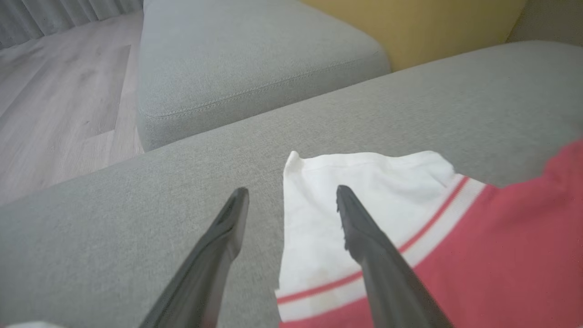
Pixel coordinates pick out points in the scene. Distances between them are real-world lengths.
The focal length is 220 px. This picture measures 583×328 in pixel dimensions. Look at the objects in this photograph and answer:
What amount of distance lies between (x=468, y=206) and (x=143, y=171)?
0.303 metres

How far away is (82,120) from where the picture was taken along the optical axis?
1.026 m

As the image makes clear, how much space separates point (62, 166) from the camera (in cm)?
82.1

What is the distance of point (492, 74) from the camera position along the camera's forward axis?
30.0 cm

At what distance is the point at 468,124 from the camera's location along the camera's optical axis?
22.6cm

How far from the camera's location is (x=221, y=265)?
2.86 inches

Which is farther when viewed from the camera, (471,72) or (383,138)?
(471,72)

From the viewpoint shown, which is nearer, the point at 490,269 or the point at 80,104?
the point at 490,269

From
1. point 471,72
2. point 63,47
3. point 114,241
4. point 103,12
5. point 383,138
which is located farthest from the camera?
point 103,12

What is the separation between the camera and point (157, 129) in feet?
1.271

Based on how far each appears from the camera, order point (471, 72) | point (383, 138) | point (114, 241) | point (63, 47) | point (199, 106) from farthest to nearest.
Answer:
point (63, 47) → point (199, 106) → point (471, 72) → point (383, 138) → point (114, 241)

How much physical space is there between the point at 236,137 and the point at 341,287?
202 millimetres

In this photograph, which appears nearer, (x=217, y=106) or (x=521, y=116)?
(x=521, y=116)

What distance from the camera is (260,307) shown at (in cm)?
13.6

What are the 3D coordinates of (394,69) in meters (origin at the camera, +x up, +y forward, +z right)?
(0.261, 0.547, 0.256)

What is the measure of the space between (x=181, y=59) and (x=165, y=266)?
44.8 centimetres

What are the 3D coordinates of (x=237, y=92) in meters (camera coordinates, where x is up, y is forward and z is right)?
(0.150, 0.406, -0.098)

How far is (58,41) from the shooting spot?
80.69 inches

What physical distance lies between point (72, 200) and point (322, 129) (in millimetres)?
277

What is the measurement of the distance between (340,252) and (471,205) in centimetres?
9.7

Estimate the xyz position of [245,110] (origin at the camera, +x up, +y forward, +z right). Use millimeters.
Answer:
(119, 413, -86)

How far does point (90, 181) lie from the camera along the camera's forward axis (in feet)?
0.806

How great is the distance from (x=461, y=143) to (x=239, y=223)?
8.78 inches
